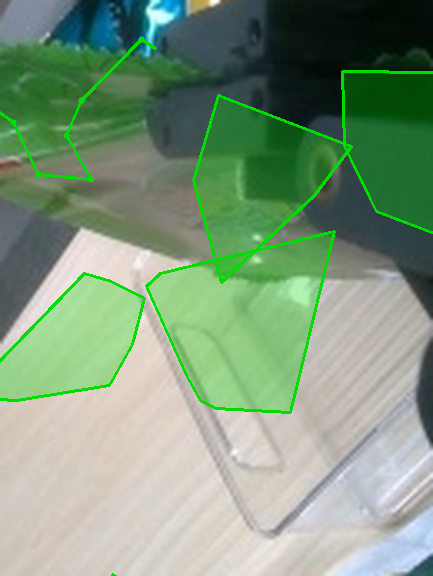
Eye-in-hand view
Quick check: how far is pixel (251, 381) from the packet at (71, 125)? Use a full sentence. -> A string stretched from pixel (251, 381) to the packet at (71, 125) would measure 308 mm.
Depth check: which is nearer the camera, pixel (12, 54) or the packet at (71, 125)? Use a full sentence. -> For pixel (12, 54) versus the packet at (71, 125), closer to the camera is pixel (12, 54).
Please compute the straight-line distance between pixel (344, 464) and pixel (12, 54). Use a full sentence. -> Taking depth into account, pixel (344, 464) and pixel (12, 54) are 221 mm apart.
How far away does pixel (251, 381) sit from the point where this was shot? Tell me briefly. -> The distance between the lens and pixel (251, 381) is 417 mm.
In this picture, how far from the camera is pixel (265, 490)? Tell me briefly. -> Pixel (265, 490) appears at a camera distance of 318 mm.
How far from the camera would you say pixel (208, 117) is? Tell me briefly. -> From the lens, pixel (208, 117) is about 88 mm away.
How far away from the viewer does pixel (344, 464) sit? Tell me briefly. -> The range from the camera to pixel (344, 464) is 278 mm.
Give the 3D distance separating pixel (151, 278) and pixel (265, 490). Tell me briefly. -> The distance of pixel (151, 278) from pixel (265, 490) is about 123 mm.
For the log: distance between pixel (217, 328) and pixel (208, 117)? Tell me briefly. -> Between pixel (217, 328) and pixel (208, 117), the distance is 356 mm.
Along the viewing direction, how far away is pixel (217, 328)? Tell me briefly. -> Looking through the camera, pixel (217, 328) is about 441 mm away.
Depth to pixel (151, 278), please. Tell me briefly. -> By my estimate, pixel (151, 278) is 386 mm from the camera.
